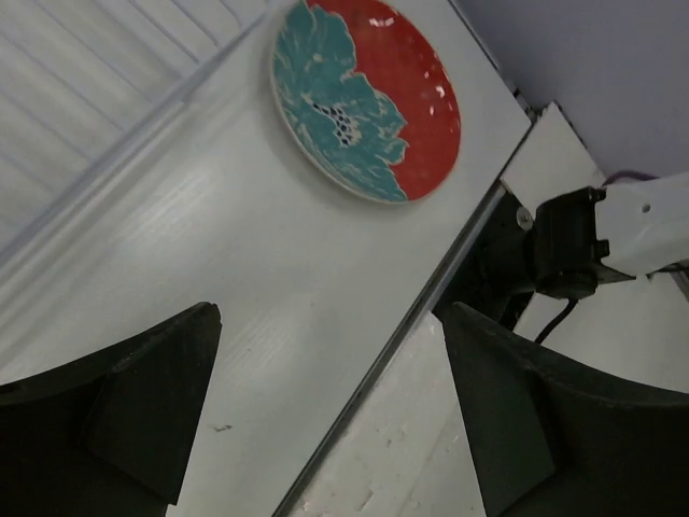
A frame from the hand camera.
The surface at column 542, row 376 and the surface at column 98, row 217: distance? (in mm) Tell me briefly. Estimated: 289 mm.
The surface at column 448, row 191 and the surface at column 601, row 262: distance? (in mm) Tell me briefly. Estimated: 182 mm.
The surface at column 138, row 473 and the surface at column 436, row 25: distance? (in mm) Tell me briefly. Estimated: 546 mm.
From where this photo was taken, how far away is the surface at column 138, row 473? (in mm) Answer in a sentence. It's about 94 mm away.
